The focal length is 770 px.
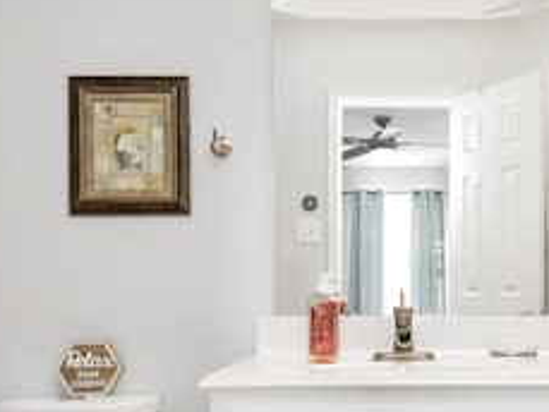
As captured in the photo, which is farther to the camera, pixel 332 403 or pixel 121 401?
pixel 121 401

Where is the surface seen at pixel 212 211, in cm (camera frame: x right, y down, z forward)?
(-16, 2, 211)

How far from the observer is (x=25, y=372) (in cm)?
212

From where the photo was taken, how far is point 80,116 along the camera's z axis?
2.16 metres

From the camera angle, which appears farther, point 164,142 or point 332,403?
point 164,142

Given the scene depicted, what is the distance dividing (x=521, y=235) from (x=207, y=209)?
840mm

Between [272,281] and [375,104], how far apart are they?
0.54 m

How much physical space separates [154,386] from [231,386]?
678mm

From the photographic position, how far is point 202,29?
7.07ft

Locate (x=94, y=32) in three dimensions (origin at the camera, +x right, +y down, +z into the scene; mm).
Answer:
(-460, -447, 2189)

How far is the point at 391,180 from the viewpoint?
6.64 feet

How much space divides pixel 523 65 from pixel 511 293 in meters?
0.60

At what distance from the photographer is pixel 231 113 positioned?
2.13 meters

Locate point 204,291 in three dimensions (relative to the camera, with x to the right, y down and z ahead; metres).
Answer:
(-0.18, 0.23, 2.08)

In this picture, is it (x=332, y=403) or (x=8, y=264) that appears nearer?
(x=332, y=403)

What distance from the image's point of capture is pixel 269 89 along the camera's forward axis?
2.11 m

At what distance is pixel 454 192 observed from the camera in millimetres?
1991

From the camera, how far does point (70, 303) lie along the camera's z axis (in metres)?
2.12

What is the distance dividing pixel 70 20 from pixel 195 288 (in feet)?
2.56

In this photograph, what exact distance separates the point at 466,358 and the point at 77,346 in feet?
3.30

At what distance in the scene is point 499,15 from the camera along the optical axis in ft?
6.70
